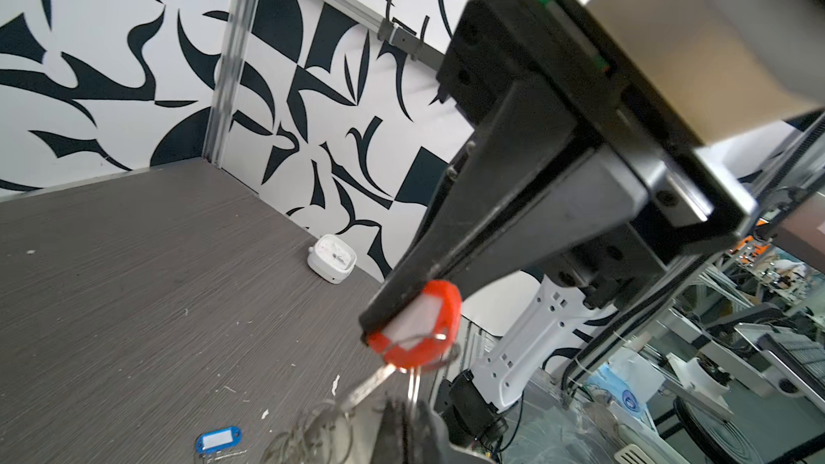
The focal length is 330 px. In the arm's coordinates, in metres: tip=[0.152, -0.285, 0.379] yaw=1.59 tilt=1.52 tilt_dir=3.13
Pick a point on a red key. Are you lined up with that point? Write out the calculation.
Red key: at (423, 341)
Where the gripper would land if lowered vertically: (401, 425)
Gap right in the picture ~ -0.009 m (measured in the arm's xy plane; from this camera angle, the point appears right of the landing spot)
Gap up in the picture ~ 0.001 m
Picture right, in the arm's axes = (cos(yaw), sin(yaw)) = (cos(1.59), sin(1.59)) = (-0.019, 1.000)
Picture up, in the arm's axes = (-sin(yaw), cos(yaw)) = (-1.000, -0.019)
Move = gap right * picture right + gap up * picture up = -0.009 * (-0.019, 1.000) + 0.001 * (-1.000, -0.019) = (-0.001, -0.009) m
Goal = tip + move = (0.152, -0.285) + (-0.001, -0.009) = (0.151, -0.294) m
Distance to move = sqrt((-0.001)**2 + (-0.009)**2) = 0.009 m
Lined up (within 0.02 m)? 0.009 < 0.02, so yes
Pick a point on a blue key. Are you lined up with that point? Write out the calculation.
Blue key: at (218, 439)
Where the gripper would land if lowered vertically: (401, 425)
Gap right in the picture ~ -0.062 m
Gap up in the picture ~ 0.175 m (measured in the arm's xy plane; from this camera angle, the point appears below the landing spot)
Picture right, in the arm's axes = (cos(yaw), sin(yaw)) = (cos(1.59), sin(1.59)) = (-0.019, 1.000)
Picture up, in the arm's axes = (-sin(yaw), cos(yaw)) = (-1.000, -0.019)
Move = gap right * picture right + gap up * picture up = -0.062 * (-0.019, 1.000) + 0.175 * (-1.000, -0.019) = (-0.174, -0.065) m
Goal = tip + move = (0.152, -0.285) + (-0.174, -0.065) = (-0.022, -0.350) m
Distance to move = sqrt((-0.174)**2 + (-0.065)**2) = 0.186 m
Lined up (within 0.02 m)? 0.186 >= 0.02, so no
